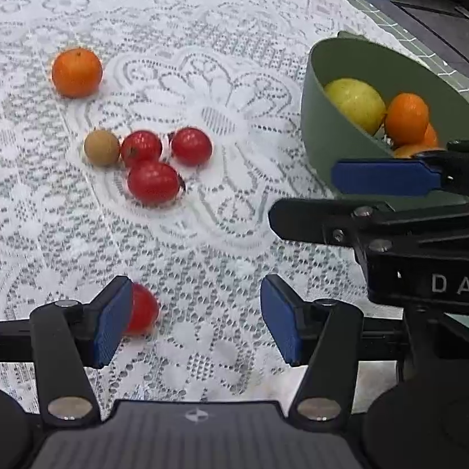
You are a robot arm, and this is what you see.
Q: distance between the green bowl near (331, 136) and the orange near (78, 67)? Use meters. That's roughly 0.207 m.
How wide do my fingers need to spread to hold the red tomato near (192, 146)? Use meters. The red tomato near (192, 146): about 0.030 m.
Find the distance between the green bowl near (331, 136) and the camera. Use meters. The green bowl near (331, 136) sits about 0.294 m away.
